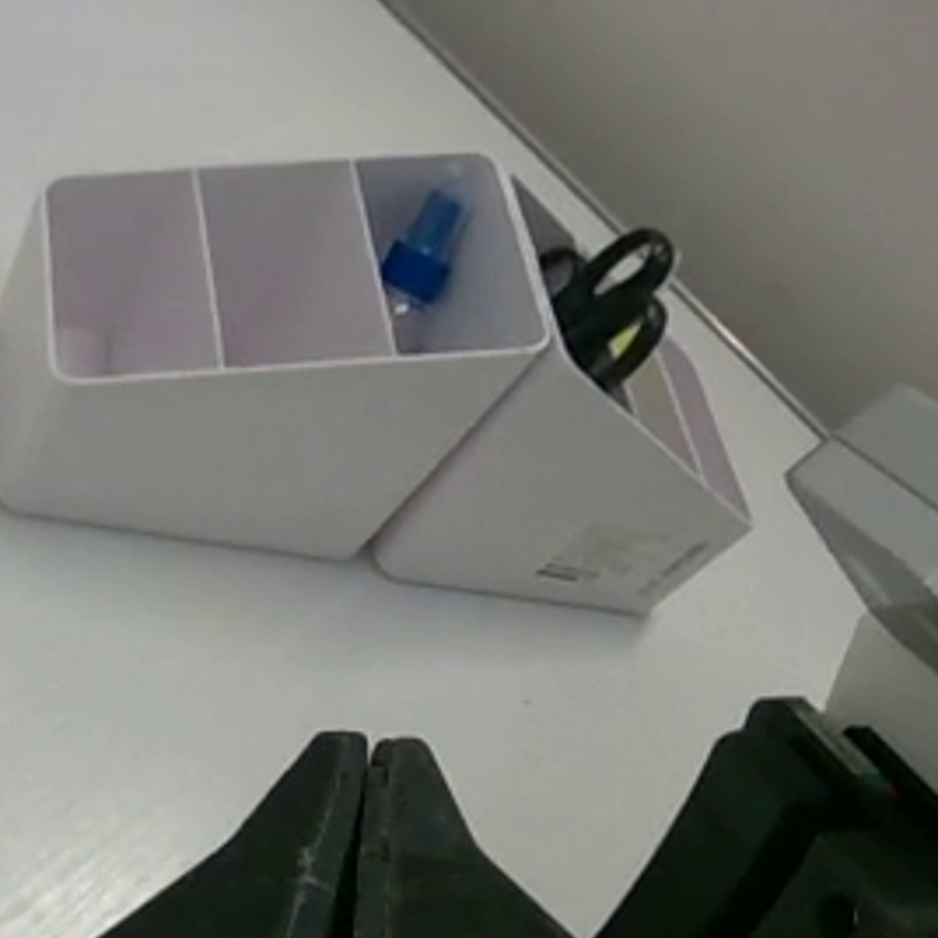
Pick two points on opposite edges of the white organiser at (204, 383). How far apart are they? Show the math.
Actual size ≈ 14.4 cm
Opposite edges: (352, 553), (410, 159)
Size in pixels = √((410 − 352)² + (553 − 159)²) = 398 px
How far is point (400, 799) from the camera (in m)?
0.121
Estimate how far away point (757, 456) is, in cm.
72.1
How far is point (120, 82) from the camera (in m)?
0.620
